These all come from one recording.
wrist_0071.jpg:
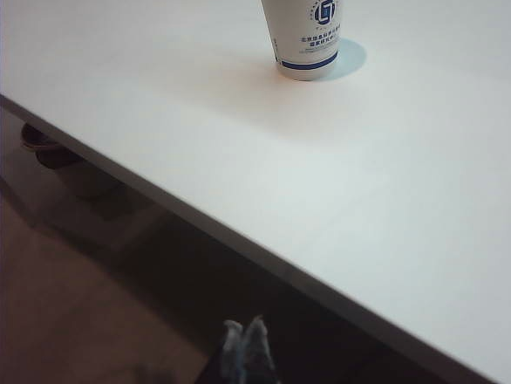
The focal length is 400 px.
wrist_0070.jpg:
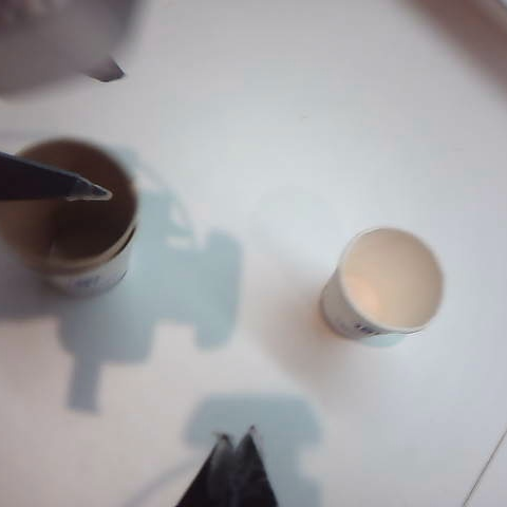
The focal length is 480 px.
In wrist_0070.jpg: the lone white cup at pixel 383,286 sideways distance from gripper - Right: 8.4 cm
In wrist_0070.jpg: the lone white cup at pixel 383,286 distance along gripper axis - 25.2 cm
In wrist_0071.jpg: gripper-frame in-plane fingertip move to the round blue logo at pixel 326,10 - Right: 3.6 cm / up: 3.0 cm
